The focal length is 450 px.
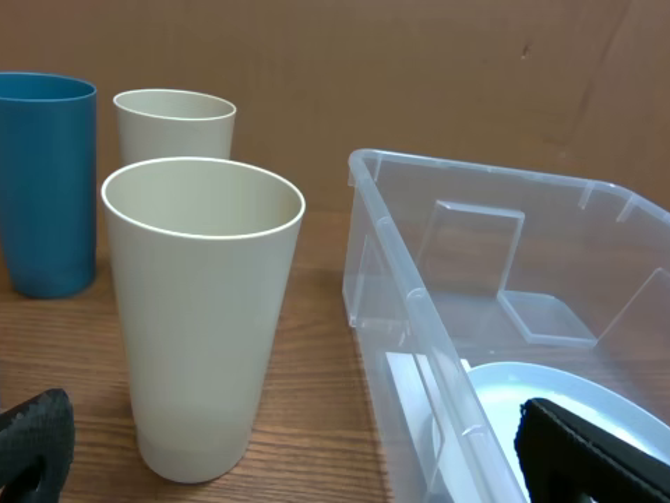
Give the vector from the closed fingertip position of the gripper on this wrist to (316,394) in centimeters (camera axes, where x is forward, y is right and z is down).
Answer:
(23.5, -0.6, 7.0)

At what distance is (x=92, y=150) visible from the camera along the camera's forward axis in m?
0.33

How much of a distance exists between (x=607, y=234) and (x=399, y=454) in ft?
1.05

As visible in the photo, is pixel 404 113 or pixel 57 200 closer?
pixel 57 200

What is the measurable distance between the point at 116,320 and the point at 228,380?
0.638ft

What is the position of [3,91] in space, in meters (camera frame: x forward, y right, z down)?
(0.315, -0.246, -0.119)

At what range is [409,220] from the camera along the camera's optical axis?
44.8 cm

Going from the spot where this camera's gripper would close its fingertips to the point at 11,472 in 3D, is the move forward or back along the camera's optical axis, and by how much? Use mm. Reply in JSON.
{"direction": "back", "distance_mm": 24}

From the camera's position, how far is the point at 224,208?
24.7cm

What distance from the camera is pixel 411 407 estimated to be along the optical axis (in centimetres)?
25.2

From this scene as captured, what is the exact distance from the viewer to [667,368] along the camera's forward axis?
38.6 centimetres

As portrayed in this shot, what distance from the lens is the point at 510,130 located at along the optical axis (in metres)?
0.60

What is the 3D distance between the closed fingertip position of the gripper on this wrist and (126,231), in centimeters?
11.0

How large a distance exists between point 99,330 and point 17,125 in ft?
0.53

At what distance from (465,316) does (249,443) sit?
0.25 metres

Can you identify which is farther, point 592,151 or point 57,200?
point 592,151

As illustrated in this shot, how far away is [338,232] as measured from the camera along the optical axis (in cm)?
56.9

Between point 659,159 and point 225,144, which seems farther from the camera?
point 659,159

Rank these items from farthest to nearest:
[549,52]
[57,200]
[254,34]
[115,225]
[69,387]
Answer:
[549,52], [254,34], [57,200], [69,387], [115,225]

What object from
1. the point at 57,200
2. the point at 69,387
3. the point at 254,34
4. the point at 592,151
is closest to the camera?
the point at 69,387

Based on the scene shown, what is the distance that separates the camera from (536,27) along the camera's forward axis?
1.763ft

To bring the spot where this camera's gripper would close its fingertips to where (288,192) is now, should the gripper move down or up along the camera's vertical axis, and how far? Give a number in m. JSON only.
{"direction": "up", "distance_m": 0.063}

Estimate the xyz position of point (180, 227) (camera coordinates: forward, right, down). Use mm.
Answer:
(245, -85, -14)

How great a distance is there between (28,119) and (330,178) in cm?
37.8

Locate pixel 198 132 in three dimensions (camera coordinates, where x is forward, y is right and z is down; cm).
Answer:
(30.7, -9.4, -8.3)

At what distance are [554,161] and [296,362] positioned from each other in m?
0.47

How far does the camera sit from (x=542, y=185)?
17.71 inches
